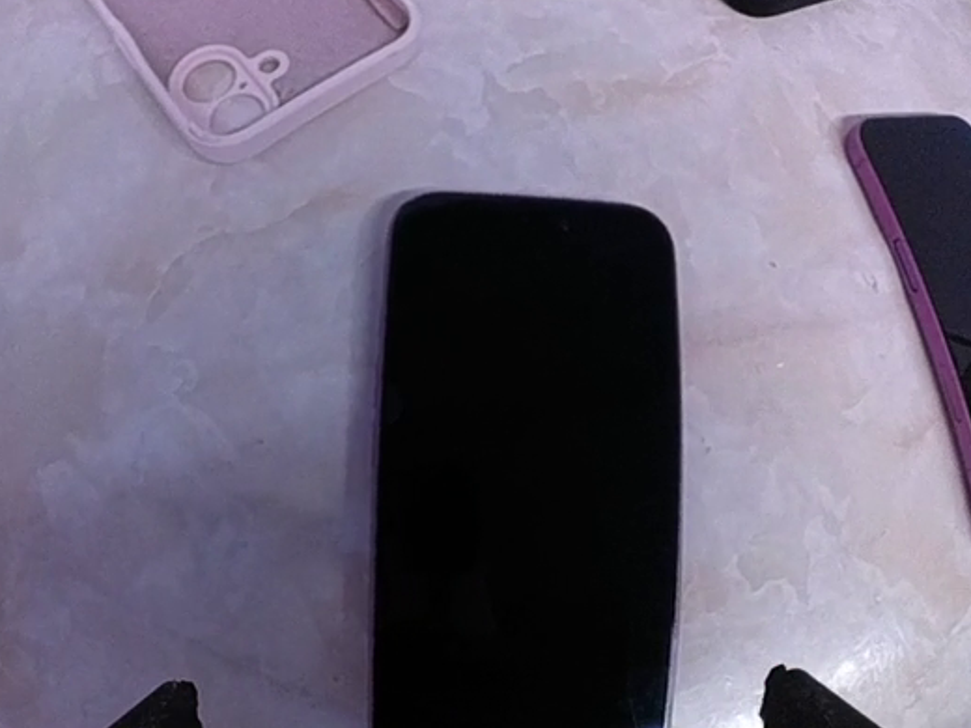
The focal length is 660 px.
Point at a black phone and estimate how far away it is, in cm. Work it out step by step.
Pixel: (529, 495)
Edge pixels: (377, 496), (679, 503)
Apparent size = √((679 - 377)² + (503 - 496)²) = 302 px
Actual size ≈ 7.0 cm
Depth = focal length · actual size / apparent size = 660 · 7.0 / 302 = 15.3 cm
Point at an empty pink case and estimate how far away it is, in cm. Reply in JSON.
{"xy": [251, 30], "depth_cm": 17.2}
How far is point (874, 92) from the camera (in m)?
0.189
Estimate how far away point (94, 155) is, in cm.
16.4
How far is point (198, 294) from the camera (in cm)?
15.8
